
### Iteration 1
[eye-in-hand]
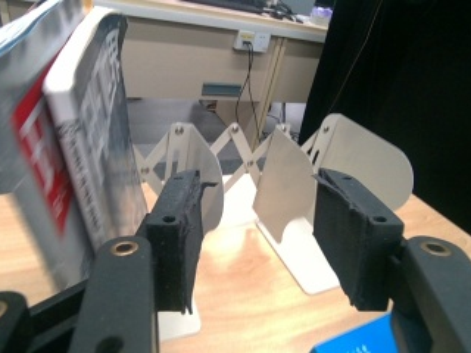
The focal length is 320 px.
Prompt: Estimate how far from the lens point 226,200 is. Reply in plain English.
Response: That's 0.50 m.

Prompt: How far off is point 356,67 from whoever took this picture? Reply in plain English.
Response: About 1.45 m from the camera.

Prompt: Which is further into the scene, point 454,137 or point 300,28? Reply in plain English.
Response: Point 300,28 is farther.

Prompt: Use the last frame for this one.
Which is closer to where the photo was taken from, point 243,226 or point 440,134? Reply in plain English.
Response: Point 243,226, I think.

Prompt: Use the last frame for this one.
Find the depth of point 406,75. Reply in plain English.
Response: It's about 1.46 m away.


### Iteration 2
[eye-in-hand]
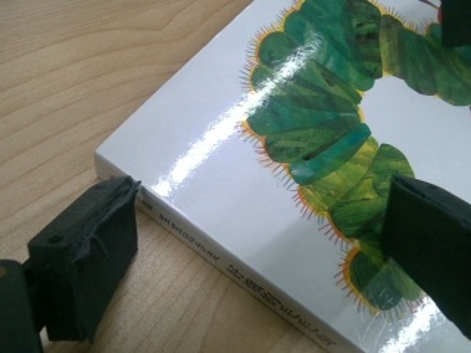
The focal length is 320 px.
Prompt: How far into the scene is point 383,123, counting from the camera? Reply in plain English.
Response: Looks like 0.12 m.

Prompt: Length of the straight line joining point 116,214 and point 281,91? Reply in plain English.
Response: They're about 0.07 m apart.


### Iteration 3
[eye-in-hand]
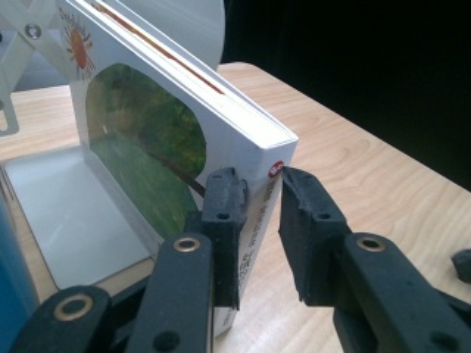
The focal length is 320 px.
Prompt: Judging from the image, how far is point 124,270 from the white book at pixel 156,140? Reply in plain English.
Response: Close to 0.10 m.

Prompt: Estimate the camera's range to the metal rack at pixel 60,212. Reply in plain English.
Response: Depth: 0.22 m.

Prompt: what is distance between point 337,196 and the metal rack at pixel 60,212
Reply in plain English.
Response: 0.23 m

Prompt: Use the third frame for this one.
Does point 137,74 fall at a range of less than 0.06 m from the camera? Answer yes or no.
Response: no

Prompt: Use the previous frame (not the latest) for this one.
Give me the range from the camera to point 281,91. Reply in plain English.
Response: It's about 0.12 m away.

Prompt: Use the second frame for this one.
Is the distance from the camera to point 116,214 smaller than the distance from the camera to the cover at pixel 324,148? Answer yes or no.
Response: yes

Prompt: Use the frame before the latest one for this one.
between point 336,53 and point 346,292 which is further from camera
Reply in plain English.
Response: Point 336,53 lies farther out.

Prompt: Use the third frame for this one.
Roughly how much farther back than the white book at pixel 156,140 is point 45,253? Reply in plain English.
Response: Depth difference is 0.04 m.

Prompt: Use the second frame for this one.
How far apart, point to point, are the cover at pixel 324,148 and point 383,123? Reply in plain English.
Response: roughly 0.03 m

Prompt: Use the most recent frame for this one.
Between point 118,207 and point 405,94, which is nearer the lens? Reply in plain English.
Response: Pretty sure it's point 118,207.

